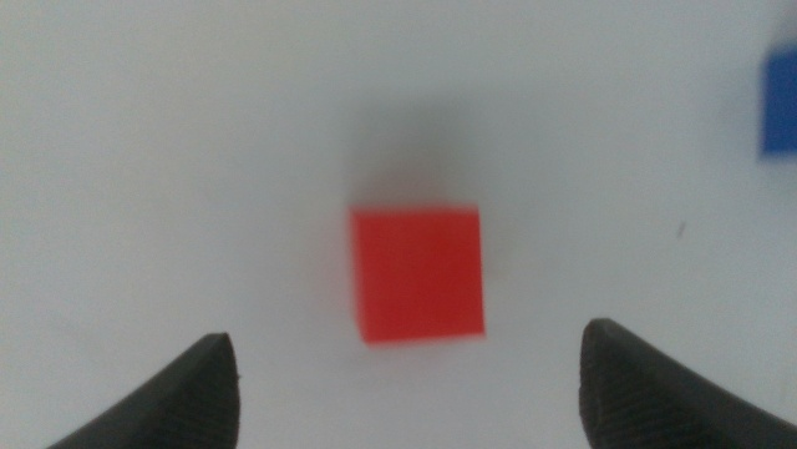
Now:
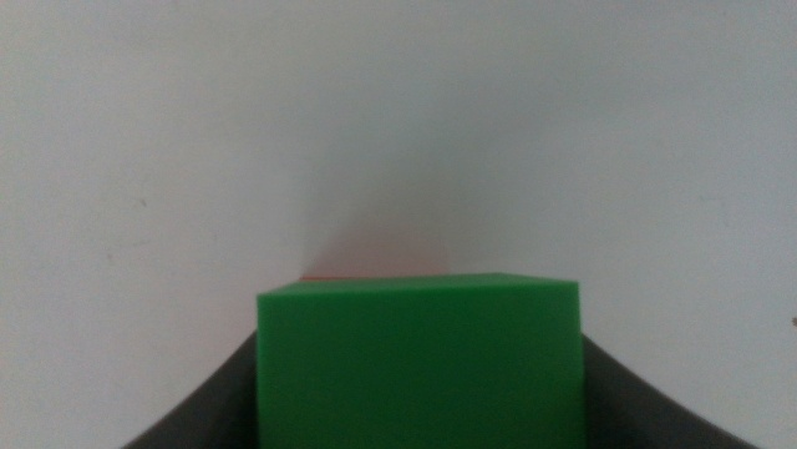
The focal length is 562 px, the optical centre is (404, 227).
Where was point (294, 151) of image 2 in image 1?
[350, 143]
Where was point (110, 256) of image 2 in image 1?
[226, 219]
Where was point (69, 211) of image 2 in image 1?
[196, 189]
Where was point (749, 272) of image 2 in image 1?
[654, 217]
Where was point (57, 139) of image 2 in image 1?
[184, 138]
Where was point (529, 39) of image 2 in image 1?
[507, 62]
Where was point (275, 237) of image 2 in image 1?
[340, 203]
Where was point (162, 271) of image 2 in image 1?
[263, 228]
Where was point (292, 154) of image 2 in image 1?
[348, 145]
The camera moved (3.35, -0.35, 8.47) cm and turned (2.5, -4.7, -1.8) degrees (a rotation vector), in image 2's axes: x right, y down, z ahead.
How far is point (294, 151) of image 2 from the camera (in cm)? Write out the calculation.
Match in image 1: (350, 143)
Lens distortion: small
Without the rotation = (350, 143) rotated by (-2.5, 4.7, 1.8) degrees = (399, 167)
Shift in x = 399 − 294 = 105 px
Pixels from centre = 399 − 404 = -5 px
Depth = (focal length × move right − pixels from centre × move ahead) / shift = (562 × 3.35 − (-5) × 8.47) / 105 = (1882.7 − (-42.35)) / 105 = 1925.05 / 105 = 18.3 cm
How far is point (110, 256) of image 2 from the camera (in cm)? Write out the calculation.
Match in image 1: (226, 219)
Lens distortion: small
Without the rotation = (226, 219) rotated by (-2.5, 4.7, 1.8) degrees = (275, 239)
Shift in x = 275 − 110 = 165 px
Pixels from centre = 275 − 404 = -129 px
Depth = (focal length × move right − pixels from centre × move ahead) / shift = (562 × 3.35 − (-129) × 8.47) / 165 = (1882.7 − (-1092.63)) / 165 = 2975.33 / 165 = 18.0 cm
